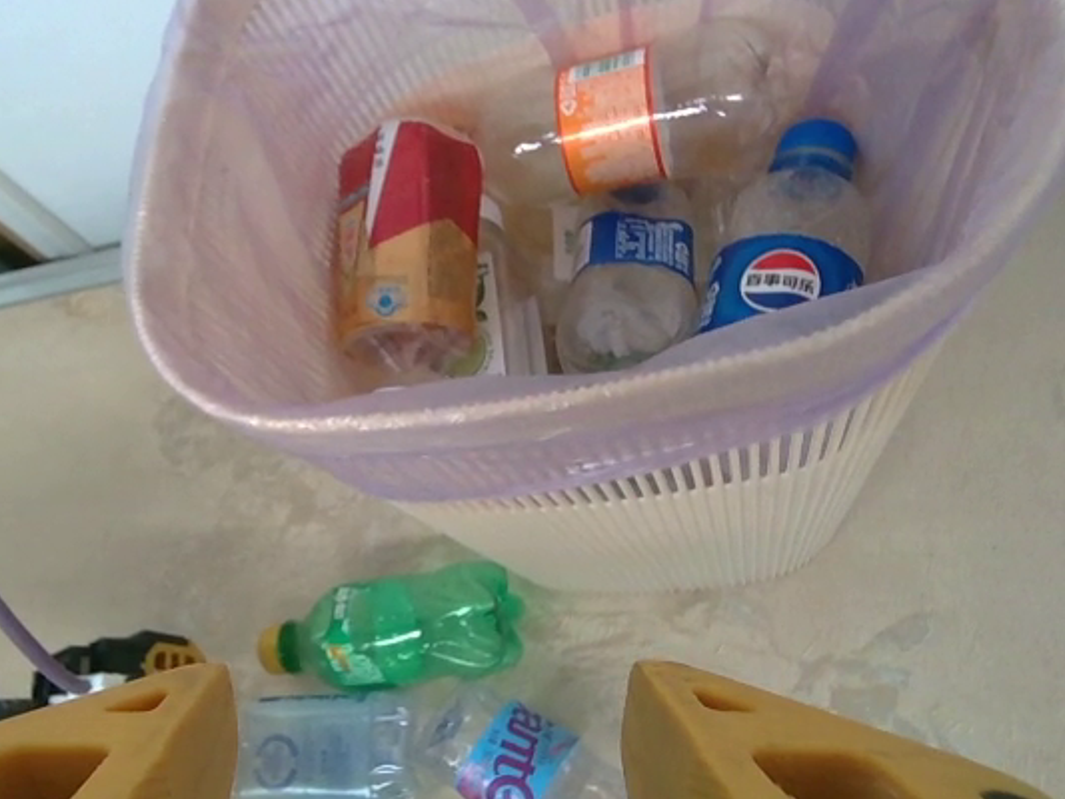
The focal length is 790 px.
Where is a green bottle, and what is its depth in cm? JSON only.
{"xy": [400, 626], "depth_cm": 42.7}
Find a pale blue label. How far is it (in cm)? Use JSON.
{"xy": [314, 750], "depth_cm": 41.7}
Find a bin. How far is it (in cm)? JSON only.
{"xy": [392, 442], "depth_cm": 19.2}
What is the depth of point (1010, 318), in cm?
42.6
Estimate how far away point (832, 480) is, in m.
0.269
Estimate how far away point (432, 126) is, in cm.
33.8
